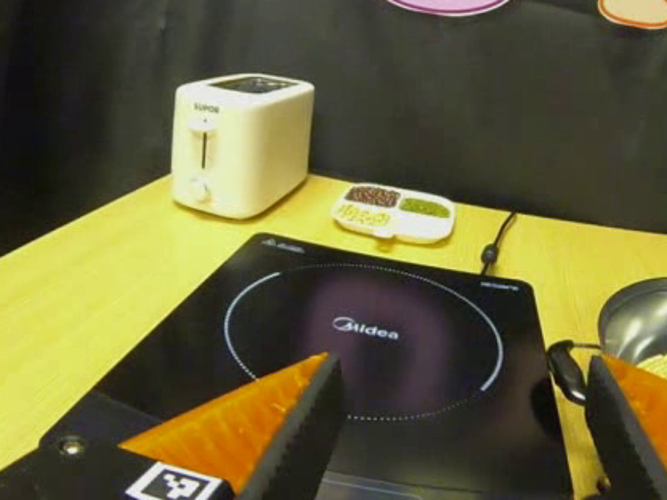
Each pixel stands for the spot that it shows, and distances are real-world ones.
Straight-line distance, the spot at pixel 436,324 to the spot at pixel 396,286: 6.5 cm.
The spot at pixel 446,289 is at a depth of 43.2 cm.
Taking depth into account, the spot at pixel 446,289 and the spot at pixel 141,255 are 31.2 cm apart.
